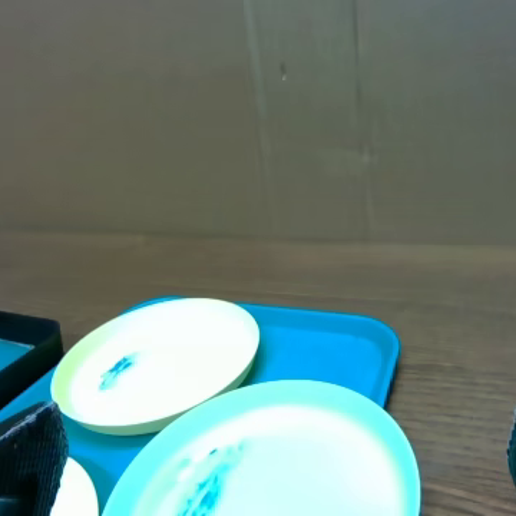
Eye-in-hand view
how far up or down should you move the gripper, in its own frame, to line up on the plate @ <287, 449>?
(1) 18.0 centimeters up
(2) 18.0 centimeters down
2
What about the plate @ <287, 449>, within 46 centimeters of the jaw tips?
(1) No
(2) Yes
2
